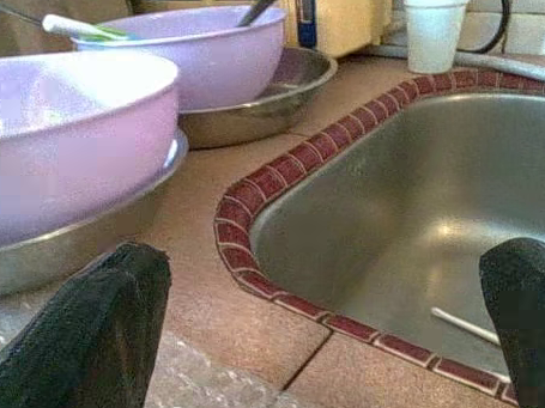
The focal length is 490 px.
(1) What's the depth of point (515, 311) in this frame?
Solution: 86 mm.
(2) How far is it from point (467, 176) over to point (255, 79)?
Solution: 221 mm.
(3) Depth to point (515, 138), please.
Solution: 401 mm.
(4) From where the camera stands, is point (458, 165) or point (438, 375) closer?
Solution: Point (438, 375).
